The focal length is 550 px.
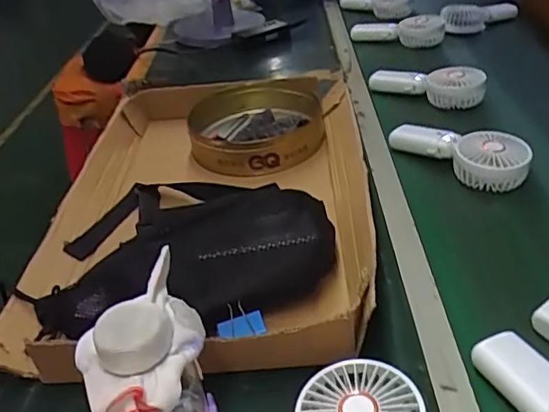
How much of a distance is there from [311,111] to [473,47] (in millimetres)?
556

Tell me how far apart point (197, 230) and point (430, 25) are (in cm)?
76.6

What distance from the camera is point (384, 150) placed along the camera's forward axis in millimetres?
872

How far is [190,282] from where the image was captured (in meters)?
0.481

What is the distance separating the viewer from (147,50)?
1042 millimetres

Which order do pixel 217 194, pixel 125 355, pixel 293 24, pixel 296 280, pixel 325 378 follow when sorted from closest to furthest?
1. pixel 125 355
2. pixel 325 378
3. pixel 296 280
4. pixel 217 194
5. pixel 293 24

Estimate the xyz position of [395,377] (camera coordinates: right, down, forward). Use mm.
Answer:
(86, 123, 391)

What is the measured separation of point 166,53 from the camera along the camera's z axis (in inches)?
39.54

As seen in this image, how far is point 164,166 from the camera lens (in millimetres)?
903

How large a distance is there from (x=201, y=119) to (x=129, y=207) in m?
0.237

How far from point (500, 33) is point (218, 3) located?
0.588 meters

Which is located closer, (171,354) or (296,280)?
(171,354)

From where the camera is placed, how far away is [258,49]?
1.061 m

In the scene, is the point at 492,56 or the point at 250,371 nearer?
the point at 250,371

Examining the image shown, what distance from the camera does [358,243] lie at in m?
0.531

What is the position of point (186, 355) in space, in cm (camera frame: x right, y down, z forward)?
(-5.3, 9.1, 33.1)

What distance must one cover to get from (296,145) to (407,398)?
39.2 cm

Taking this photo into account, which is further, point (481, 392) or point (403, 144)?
point (403, 144)

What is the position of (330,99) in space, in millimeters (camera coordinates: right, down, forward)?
(84, -160, 818)

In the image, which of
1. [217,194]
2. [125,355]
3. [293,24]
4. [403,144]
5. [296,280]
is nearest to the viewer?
[125,355]

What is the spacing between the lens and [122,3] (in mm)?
1089

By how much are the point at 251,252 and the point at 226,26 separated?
733 mm

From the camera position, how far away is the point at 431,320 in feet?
2.662
